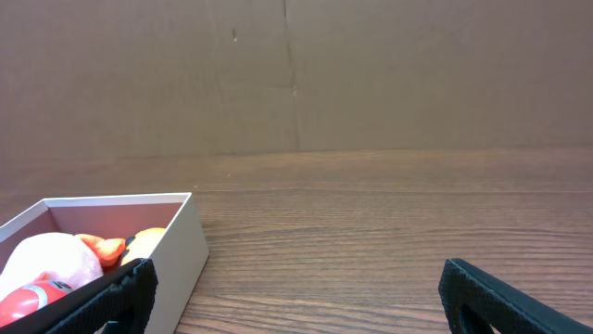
<question>Estimate the true distance between point (121, 169) and point (262, 262). Roughly is fine.</question>
<answer>18 in</answer>
<question>Estimate the true distance between point (459, 223) and point (151, 212). Roughly is fine.</question>
<answer>15 in</answer>
<question>Estimate the true distance between point (252, 126) and point (349, 121). Roughly is fine.</question>
<answer>8 in</answer>
